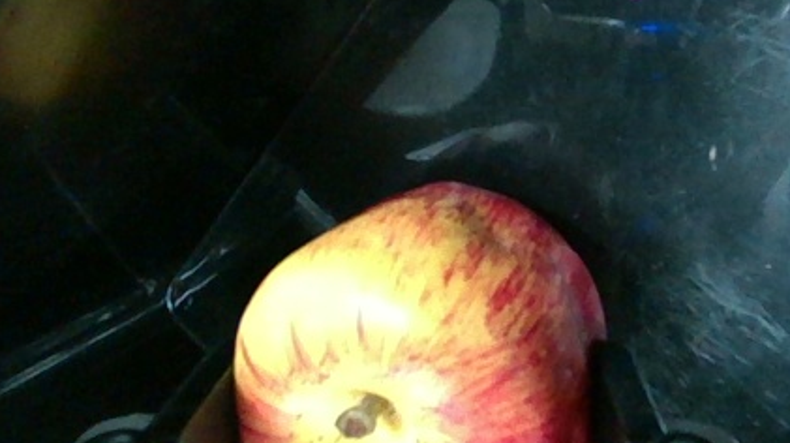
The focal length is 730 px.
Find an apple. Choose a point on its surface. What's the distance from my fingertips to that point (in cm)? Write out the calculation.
Where the fingertips would meet: at (421, 393), depth ~ 16.4 cm
Apple: at (413, 374), depth ~ 12.0 cm
Forward = object depth - fingertip depth = 12.0 - 16.4 = -4.4 cm
Right of the fingertips ~ 0.1 cm
Down from the fingertips ~ -2.0 cm
Straight-line distance = sqrt(forward**2 + right**2 + down**2) = sqrt((-4.4)**2 + 0.1**2 + (-2.0)**2) = 4.8 cm
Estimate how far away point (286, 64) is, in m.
0.17
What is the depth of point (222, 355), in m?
0.14
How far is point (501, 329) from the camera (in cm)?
12.3
